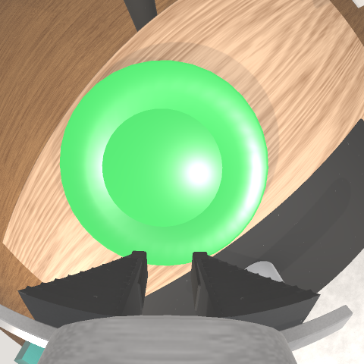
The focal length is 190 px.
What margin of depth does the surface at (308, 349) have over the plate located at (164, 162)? about 14.3 cm
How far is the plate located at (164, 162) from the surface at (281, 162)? about 16.0 cm
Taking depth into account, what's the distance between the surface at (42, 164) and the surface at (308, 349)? about 89.9 cm
